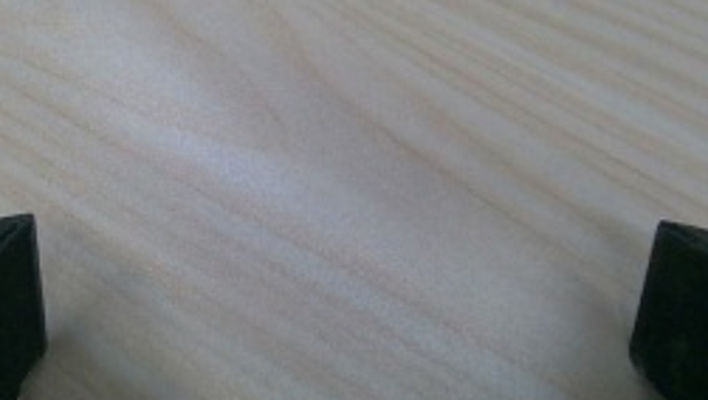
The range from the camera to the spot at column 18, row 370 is 7.2 cm.
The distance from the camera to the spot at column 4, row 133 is 10.8 cm.
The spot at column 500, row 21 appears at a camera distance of 13.3 cm.
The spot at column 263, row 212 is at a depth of 10.7 cm.
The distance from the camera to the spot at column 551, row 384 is 10.0 cm.
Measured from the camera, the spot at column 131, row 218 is 10.4 cm away.
